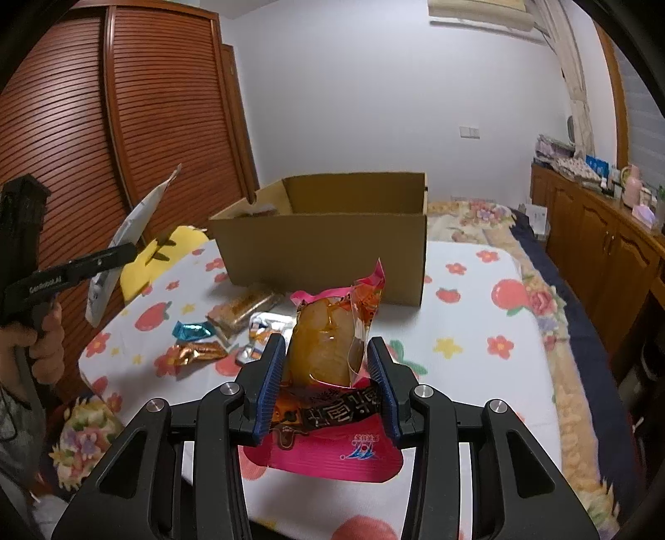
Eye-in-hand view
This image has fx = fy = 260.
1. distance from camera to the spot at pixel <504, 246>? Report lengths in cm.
88.0 cm
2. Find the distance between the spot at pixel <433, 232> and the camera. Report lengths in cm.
106.9 cm
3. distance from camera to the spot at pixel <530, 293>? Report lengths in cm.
61.4 cm
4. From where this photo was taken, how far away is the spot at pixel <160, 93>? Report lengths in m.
0.685 m
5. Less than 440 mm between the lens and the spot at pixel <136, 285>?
no
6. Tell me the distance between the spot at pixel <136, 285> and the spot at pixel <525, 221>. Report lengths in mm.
1722 mm
